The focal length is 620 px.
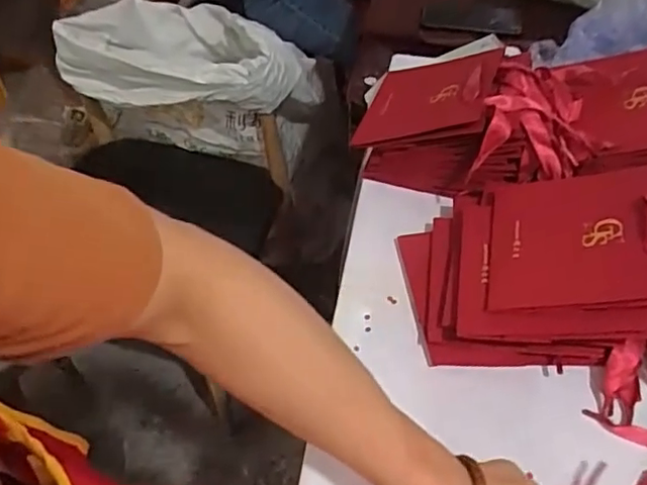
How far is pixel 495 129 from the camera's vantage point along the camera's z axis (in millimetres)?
556

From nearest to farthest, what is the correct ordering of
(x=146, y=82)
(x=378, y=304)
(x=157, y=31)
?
(x=378, y=304)
(x=146, y=82)
(x=157, y=31)

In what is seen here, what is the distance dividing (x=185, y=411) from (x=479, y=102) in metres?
1.152

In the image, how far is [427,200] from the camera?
0.642m

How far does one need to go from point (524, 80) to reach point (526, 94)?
0.035 metres

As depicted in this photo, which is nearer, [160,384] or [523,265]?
[523,265]

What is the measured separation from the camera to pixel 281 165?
136.8 centimetres

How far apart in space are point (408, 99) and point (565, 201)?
0.215 m

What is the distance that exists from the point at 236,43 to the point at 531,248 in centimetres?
100.2

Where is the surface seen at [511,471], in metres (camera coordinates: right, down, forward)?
(0.121, 0.148, 0.396)

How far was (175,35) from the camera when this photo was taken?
4.565 ft

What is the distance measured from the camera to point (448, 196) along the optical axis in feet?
2.128

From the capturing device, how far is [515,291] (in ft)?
1.602

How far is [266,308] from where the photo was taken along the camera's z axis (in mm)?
317

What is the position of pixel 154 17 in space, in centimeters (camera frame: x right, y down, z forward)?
(-37.4, -49.7, 136.9)

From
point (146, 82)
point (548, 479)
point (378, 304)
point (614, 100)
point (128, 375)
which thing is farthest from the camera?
point (128, 375)

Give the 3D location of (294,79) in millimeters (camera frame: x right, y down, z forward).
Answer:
(-53, -299, 1128)

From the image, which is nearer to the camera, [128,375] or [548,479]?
[548,479]

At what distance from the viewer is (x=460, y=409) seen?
522 millimetres

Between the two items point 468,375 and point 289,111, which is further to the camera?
point 289,111

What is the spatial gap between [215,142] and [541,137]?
881 mm

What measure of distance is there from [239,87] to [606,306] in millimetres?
817

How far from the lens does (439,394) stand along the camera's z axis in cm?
52.8
